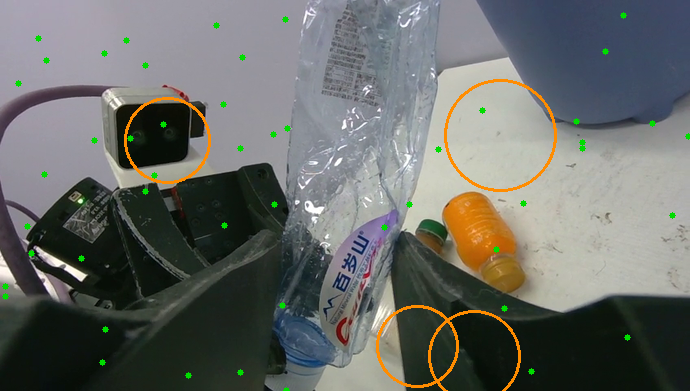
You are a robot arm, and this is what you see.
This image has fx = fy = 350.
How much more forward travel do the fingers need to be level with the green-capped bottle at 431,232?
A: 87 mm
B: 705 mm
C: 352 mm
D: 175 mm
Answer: D
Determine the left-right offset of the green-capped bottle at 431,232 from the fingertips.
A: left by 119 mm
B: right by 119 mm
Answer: B
